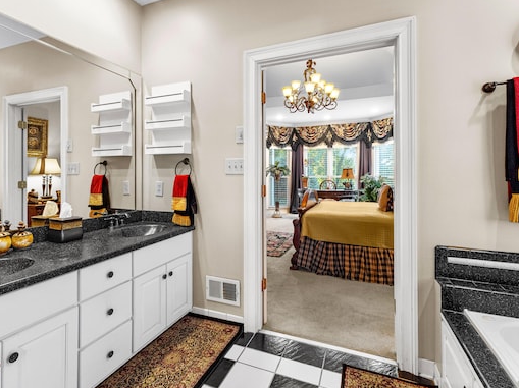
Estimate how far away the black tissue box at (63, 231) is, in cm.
182.6
